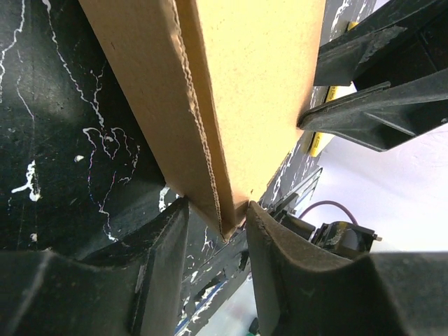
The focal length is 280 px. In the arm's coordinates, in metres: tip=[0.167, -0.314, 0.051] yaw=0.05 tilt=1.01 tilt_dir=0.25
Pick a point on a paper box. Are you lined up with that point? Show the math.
Paper box: pixel (245, 84)
Going straight down, the gripper lands at: (165, 180)
Offset right in the picture ≈ 0.003 m
Offset up in the picture ≈ 0.069 m
Picture right, in the arm's axes = (cos(yaw), sin(yaw)) = (cos(0.05), sin(0.05)) = (0.999, 0.050)
Picture up, in the arm's axes = (-sin(yaw), cos(yaw)) = (-0.050, 0.999)
Move = offset right × picture right + offset up × picture up = 0.003 × (0.999, 0.050) + 0.069 × (-0.050, 0.999) = (0.000, 0.069) m
New position = tip + move = (0.167, -0.314) + (0.000, 0.069) = (0.167, -0.245) m
Distance to move = √(0.000² + 0.069²) = 0.069 m
Lined up (within 0.02 m)? 0.069 ≥ 0.02, so no
